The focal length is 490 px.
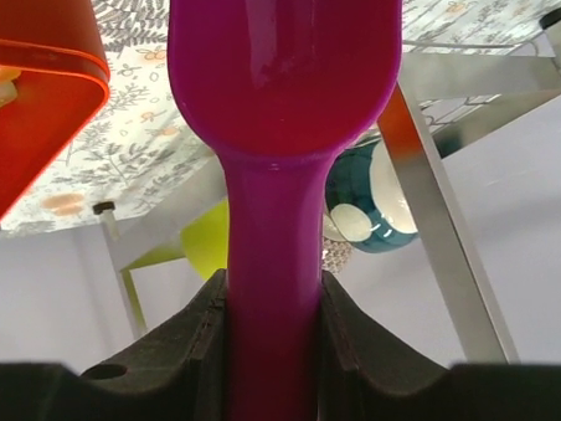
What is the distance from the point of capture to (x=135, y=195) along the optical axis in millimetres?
529

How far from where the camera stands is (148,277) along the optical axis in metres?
0.66

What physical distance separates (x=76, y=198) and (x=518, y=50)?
0.44 meters

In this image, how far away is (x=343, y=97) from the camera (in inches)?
3.85

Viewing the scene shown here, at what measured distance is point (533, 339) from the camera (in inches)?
21.51

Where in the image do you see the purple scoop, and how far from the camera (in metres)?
(286, 35), 0.097 metres

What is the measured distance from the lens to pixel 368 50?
9.7 cm

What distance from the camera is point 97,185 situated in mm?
462

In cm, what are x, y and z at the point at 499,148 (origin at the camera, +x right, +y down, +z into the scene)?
(24.7, -7.0, 54.9)

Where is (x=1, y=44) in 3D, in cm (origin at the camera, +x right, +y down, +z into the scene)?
(-8.4, -5.0, 14.6)

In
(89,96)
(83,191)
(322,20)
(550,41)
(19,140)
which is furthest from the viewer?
(83,191)

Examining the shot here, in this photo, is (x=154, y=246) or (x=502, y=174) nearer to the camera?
(x=154, y=246)

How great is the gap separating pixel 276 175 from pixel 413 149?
13.3cm

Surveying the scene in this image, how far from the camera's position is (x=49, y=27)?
15.8cm

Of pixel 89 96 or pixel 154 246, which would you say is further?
pixel 154 246

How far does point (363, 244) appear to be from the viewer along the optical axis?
1.498 ft

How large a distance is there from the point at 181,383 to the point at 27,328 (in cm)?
58.1

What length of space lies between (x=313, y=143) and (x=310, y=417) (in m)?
0.06
